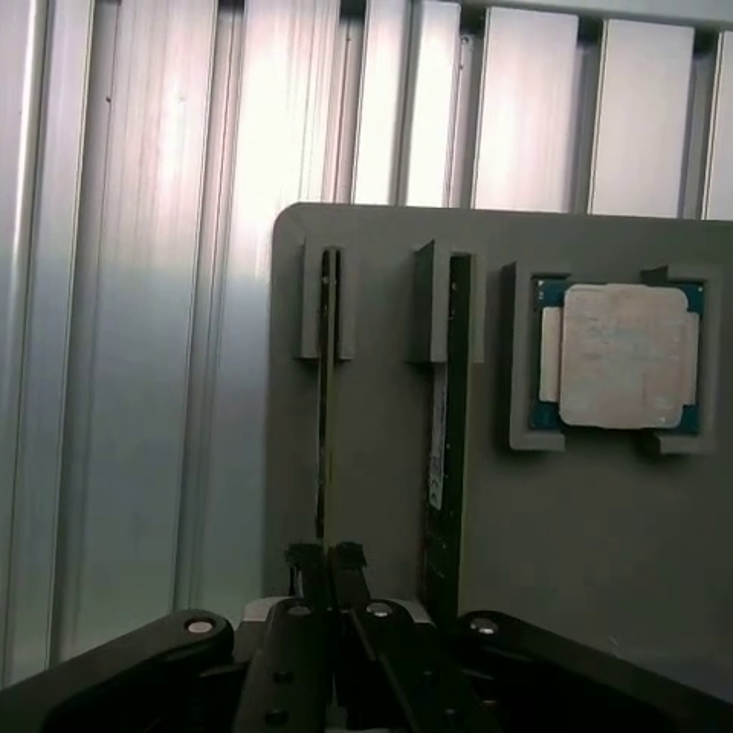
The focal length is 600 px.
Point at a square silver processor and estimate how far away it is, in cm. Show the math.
Location: (628, 351)
Opposite edges: (626, 286), (626, 428)
Size in the image = 428 - 286 = 142 px
True size ≈ 4.3 cm
Distance from the camera = focal length · true size / size in the image = 600 · 4.3 / 142 = 18.2 cm
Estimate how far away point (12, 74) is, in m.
0.19
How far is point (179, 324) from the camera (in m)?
0.20
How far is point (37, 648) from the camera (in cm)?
19.6
